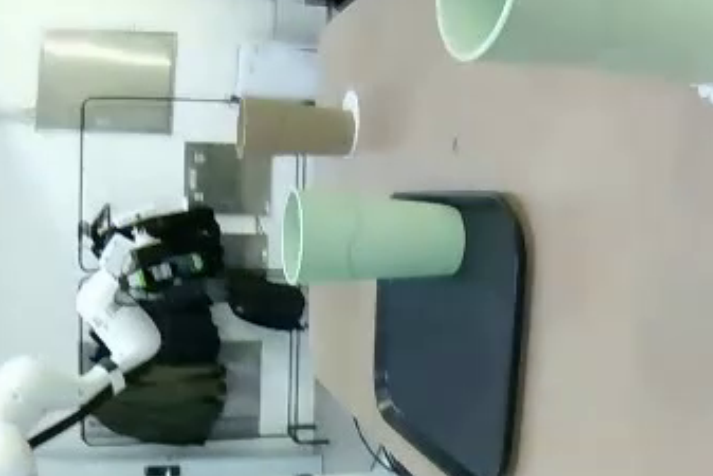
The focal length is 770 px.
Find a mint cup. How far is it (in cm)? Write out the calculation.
Location: (337, 235)
Edges: (282, 238), (464, 238)
Apparent span = 464 - 282 = 182 px
True span ≈ 17.0 cm
Distance = focal length × true span / apparent span = 770 × 17.0 / 182 = 71.9 cm
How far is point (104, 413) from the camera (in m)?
4.211
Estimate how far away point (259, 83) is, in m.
4.153
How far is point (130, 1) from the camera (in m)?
4.057
